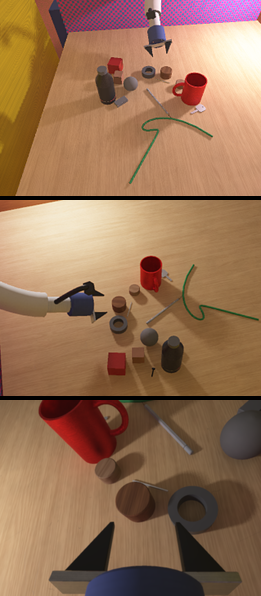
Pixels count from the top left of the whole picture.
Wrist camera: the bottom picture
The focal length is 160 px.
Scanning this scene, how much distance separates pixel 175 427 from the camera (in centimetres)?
24.4

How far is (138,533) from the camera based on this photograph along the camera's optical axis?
20.1 centimetres

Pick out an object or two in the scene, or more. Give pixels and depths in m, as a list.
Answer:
- ball (247, 435): 0.153 m
- pencil (169, 430): 0.238 m
- mug (84, 426): 0.207 m
- cylinder (135, 502): 0.183 m
- block (255, 405): 0.200 m

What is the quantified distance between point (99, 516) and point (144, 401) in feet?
0.720

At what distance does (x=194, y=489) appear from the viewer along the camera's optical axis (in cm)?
17.9

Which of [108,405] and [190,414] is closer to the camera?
[190,414]

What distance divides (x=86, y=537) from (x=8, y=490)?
20.3 cm

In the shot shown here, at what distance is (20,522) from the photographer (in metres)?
0.274

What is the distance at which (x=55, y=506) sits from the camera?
0.264 meters

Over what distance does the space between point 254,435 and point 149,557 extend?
6.76 inches

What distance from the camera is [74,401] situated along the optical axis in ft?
0.779

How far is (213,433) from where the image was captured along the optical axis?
21.9cm

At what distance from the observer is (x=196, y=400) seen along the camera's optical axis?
0.251 metres

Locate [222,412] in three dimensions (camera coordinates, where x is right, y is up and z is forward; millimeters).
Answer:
(138, 127, 226)

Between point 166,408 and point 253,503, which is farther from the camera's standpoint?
point 166,408

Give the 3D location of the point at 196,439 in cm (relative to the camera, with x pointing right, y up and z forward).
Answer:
(9.7, 8.4, 22.4)

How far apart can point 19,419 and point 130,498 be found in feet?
1.284
